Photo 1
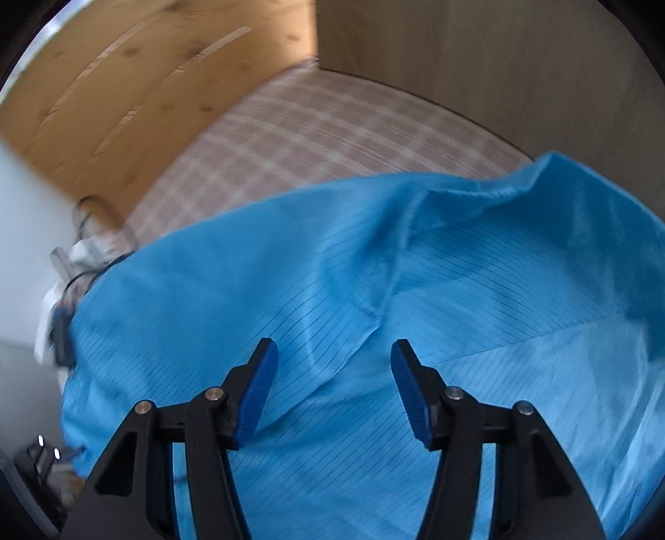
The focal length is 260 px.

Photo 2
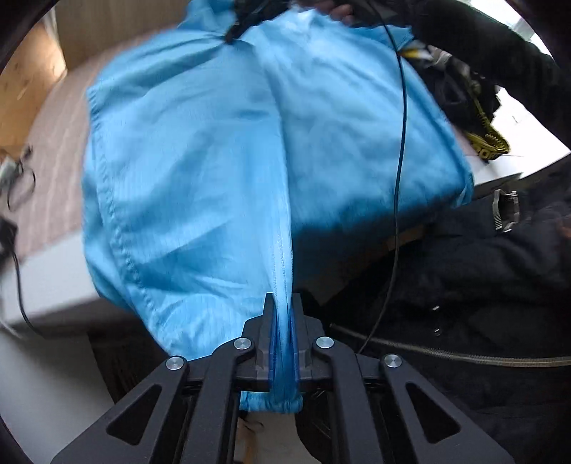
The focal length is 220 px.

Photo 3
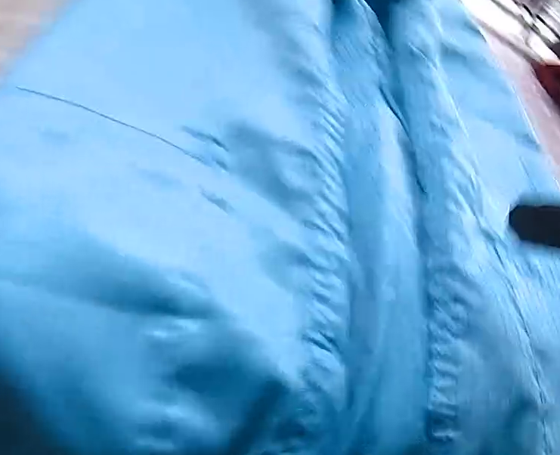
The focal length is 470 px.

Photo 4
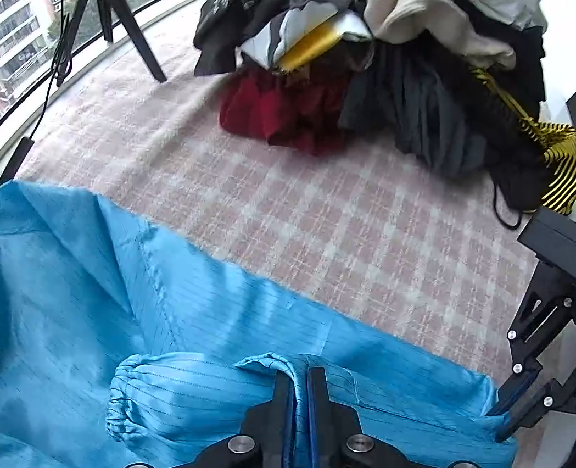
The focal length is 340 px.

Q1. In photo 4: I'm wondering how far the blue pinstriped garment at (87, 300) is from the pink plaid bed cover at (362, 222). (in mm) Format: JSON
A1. {"value_mm": 237}

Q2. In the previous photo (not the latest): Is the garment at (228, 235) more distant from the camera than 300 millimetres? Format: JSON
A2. {"value": false}

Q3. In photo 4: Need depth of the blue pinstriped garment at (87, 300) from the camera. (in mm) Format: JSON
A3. {"value_mm": 218}

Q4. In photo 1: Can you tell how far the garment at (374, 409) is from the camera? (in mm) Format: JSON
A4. {"value_mm": 123}

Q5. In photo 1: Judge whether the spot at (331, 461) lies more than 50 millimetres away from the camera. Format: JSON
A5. {"value": true}

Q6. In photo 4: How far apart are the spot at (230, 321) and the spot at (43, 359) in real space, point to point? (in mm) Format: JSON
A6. {"value_mm": 152}

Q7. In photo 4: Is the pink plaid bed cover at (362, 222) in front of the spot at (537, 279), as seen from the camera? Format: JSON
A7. {"value": false}

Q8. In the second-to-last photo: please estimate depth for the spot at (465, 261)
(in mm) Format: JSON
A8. {"value_mm": 178}

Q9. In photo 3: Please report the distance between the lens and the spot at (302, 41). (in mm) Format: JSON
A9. {"value_mm": 230}

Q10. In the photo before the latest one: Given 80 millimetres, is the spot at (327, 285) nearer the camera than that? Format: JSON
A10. {"value": false}

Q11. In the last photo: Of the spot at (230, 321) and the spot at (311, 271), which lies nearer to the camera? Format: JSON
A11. {"value": "spot at (230, 321)"}

